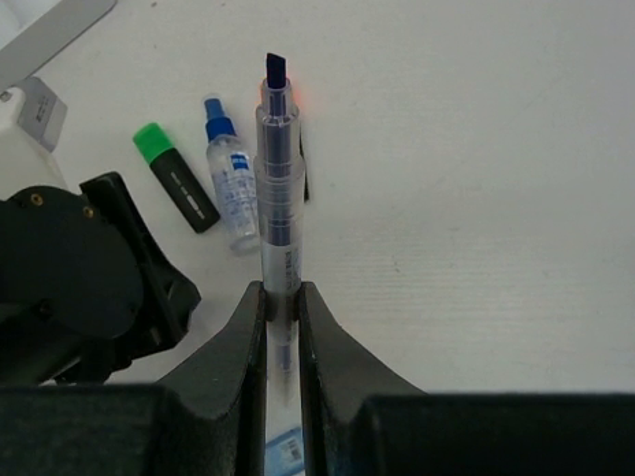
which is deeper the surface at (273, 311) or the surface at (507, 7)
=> surface at (507, 7)
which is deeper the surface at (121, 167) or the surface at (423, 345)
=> surface at (121, 167)
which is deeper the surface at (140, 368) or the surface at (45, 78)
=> surface at (45, 78)
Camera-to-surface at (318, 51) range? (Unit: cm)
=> 44.9
